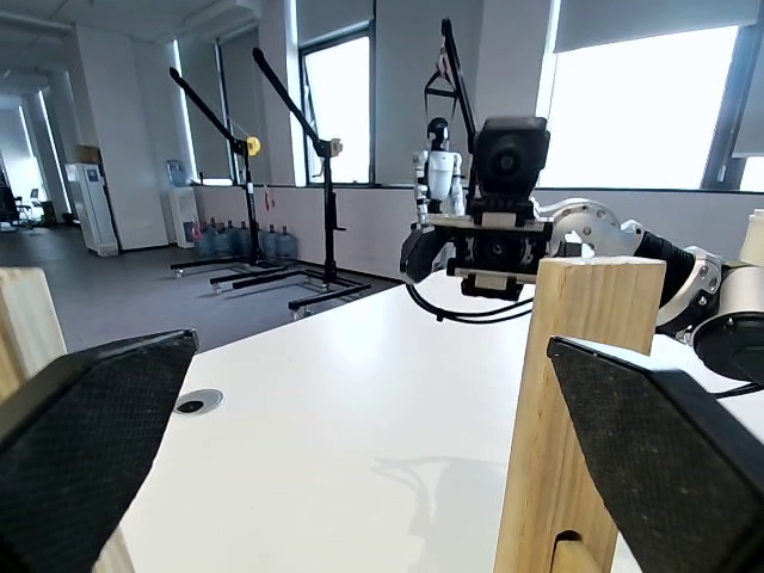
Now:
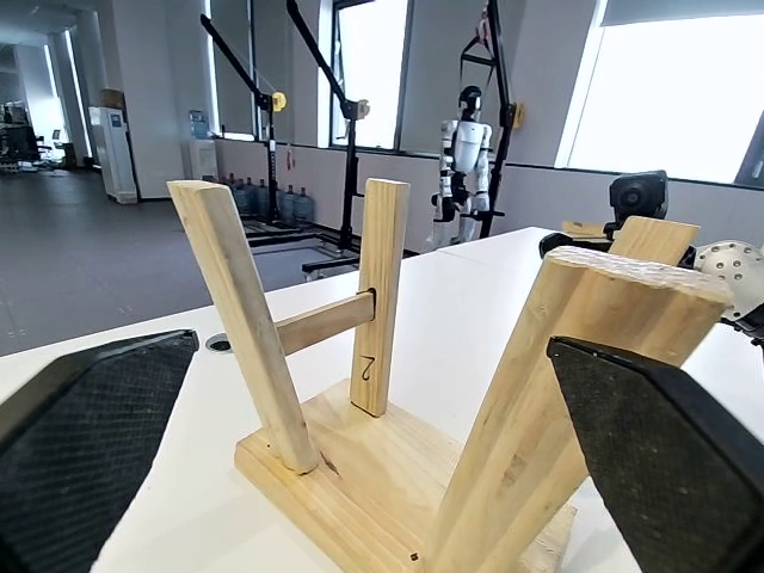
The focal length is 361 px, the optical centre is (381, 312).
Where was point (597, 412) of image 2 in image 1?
on the gripper
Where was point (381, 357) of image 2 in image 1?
moved
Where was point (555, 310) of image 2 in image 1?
moved
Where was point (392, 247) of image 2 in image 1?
moved
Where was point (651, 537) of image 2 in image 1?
on the gripper
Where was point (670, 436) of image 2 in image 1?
on the gripper
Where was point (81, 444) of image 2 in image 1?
on the gripper
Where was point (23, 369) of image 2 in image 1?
out of view
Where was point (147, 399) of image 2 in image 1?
on the gripper
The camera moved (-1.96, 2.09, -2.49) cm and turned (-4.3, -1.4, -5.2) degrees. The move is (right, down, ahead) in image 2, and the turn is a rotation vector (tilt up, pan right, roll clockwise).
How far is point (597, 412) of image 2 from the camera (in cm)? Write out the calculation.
In image 1: it moves with the camera, so can't triangulate
Estimated depth ~ 7.8 cm
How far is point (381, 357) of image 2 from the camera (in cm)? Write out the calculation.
In image 1: it moved, so can't triangulate
Estimated depth ~ 32.7 cm
